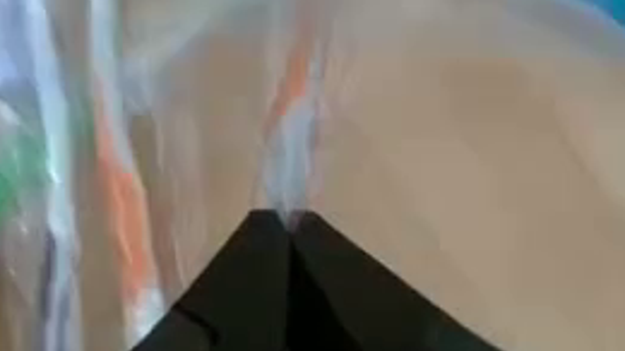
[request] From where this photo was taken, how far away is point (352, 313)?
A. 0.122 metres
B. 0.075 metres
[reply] B
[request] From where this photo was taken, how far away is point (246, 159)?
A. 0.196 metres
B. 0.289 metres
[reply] A
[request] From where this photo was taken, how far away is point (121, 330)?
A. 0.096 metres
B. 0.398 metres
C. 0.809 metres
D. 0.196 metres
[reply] D
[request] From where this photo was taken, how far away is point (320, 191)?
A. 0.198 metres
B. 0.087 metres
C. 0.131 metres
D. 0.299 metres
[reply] A
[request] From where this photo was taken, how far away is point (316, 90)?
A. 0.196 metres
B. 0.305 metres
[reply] A
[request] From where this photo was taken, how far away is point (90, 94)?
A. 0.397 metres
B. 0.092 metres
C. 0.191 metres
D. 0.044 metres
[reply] C
